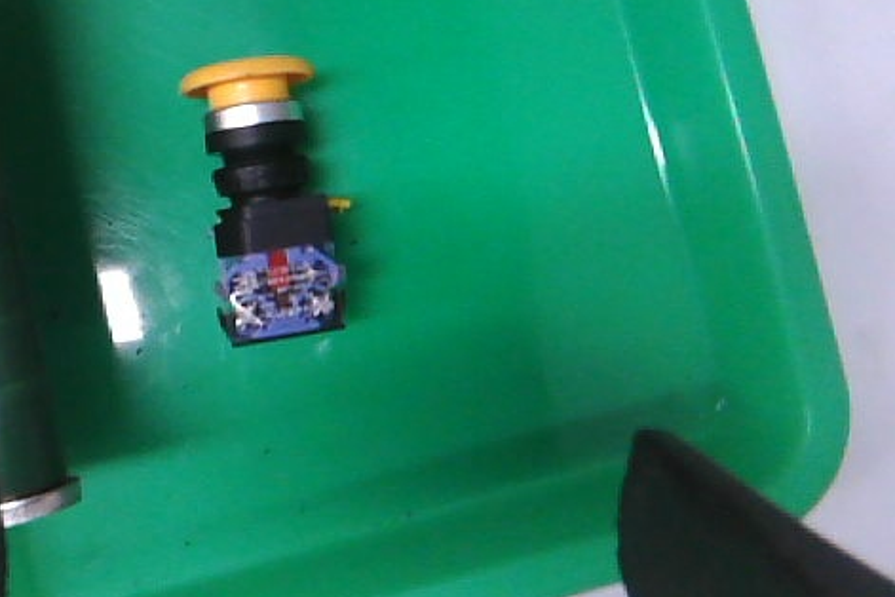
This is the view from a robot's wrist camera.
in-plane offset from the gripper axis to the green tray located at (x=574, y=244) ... 8 centimetres to the right / 3 centimetres down.
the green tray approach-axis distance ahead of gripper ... 18 centimetres.
